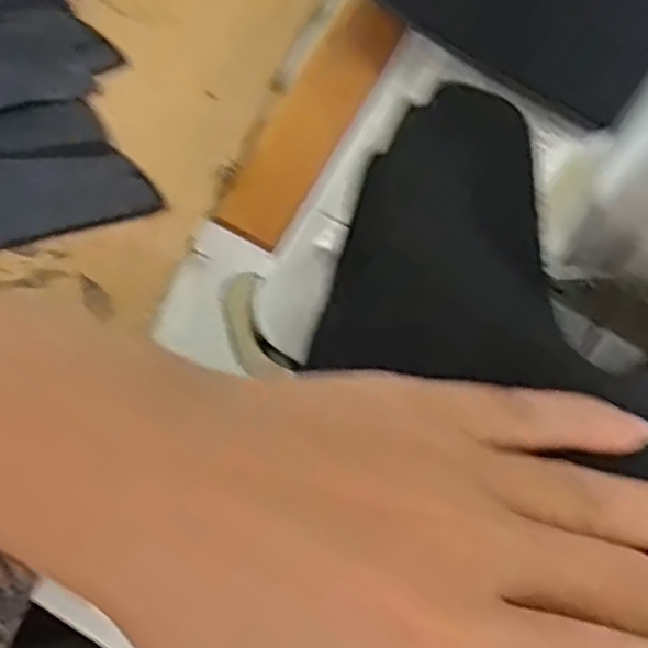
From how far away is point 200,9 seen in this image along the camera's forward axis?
338 millimetres

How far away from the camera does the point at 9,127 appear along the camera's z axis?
0.31 meters

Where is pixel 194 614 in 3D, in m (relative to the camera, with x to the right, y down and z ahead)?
(-0.026, 0.057, 0.152)

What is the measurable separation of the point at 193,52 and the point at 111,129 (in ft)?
0.15

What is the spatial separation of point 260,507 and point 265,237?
0.562 feet

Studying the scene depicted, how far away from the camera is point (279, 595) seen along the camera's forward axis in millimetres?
149

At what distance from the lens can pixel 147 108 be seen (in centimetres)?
31.8

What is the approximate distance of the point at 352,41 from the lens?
13.16 inches

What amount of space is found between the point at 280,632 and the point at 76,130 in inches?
9.14

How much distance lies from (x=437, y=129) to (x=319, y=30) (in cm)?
14.2

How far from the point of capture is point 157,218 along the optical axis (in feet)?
0.99

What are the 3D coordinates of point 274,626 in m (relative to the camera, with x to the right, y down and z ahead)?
(-0.010, 0.058, 0.148)

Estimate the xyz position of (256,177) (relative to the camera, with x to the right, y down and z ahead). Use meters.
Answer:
(-0.027, -0.054, 0.313)

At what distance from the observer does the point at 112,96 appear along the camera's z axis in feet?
1.05

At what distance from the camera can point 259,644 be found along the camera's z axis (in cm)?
14.9

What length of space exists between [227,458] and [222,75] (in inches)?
8.27

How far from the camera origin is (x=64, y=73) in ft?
1.06
